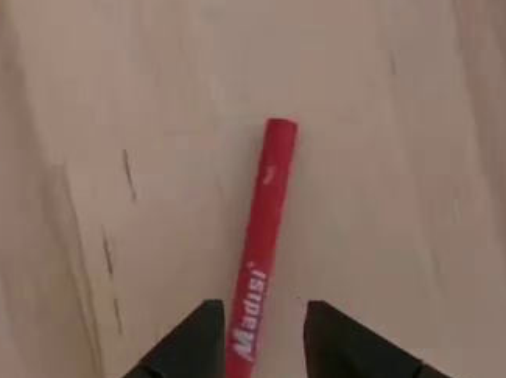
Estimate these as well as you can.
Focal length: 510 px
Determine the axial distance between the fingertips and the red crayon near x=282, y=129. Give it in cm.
Approx. 3.2 centimeters.
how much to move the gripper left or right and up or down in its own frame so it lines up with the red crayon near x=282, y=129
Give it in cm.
0.5 centimeters to the right; 3.5 centimeters up.
